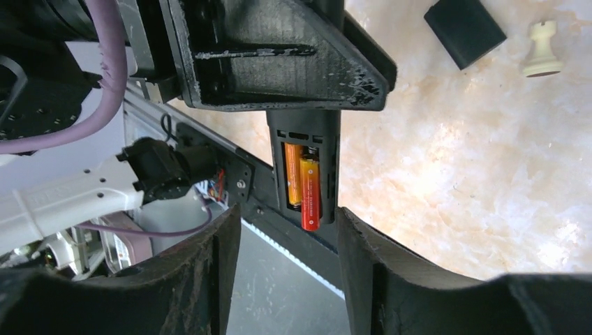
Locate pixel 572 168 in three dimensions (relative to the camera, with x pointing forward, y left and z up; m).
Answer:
(0.245, -0.226, 0.001)

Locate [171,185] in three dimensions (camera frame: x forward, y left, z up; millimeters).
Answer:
(434, 179, -23)

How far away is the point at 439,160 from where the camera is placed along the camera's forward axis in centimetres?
30.6

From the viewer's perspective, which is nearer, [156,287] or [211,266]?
[156,287]

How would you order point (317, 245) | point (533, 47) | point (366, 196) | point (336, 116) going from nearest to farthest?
point (336, 116) < point (533, 47) < point (366, 196) < point (317, 245)

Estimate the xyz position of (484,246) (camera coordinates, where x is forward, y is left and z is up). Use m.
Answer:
(0.303, -0.190, -0.078)

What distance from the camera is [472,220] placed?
302 millimetres

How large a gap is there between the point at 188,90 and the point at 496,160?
0.899 ft

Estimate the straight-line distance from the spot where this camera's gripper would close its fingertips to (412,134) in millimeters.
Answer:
216

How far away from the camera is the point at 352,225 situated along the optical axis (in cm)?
11.9

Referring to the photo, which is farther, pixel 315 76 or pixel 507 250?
pixel 507 250

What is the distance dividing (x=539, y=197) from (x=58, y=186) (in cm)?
51.0

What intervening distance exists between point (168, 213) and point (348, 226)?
25.62 inches

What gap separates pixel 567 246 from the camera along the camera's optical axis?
10.29 inches

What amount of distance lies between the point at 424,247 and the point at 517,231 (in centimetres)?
9.2

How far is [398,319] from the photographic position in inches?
2.69

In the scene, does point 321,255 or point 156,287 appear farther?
point 321,255

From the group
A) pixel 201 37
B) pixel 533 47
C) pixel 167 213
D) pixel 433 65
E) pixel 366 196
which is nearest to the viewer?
pixel 201 37

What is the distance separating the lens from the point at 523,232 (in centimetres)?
27.8

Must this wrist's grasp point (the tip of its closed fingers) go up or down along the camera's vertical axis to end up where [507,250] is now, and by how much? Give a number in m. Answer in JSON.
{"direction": "down", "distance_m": 0.058}

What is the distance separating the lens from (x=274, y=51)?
11.7 centimetres

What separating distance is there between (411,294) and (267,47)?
9.9 centimetres

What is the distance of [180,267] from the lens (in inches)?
2.99

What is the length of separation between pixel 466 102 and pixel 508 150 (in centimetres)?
5.6

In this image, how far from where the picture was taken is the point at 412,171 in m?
0.33

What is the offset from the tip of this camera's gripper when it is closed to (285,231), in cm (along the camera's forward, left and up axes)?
(31.2, 1.2, -7.4)

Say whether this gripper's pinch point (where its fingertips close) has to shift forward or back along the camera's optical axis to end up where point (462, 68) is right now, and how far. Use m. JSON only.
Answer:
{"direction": "forward", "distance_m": 0.115}
